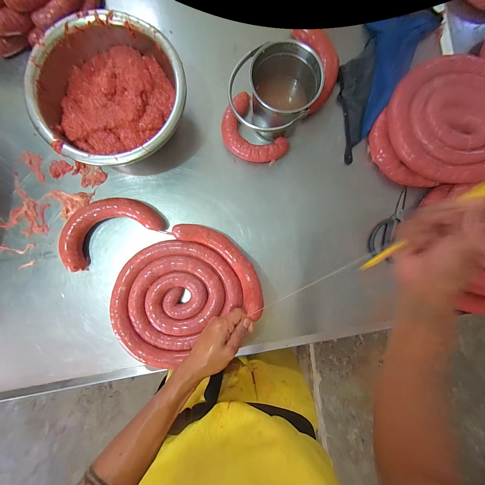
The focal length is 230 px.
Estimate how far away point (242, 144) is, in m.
0.50
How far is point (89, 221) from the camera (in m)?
0.48
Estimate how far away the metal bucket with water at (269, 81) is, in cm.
46.7
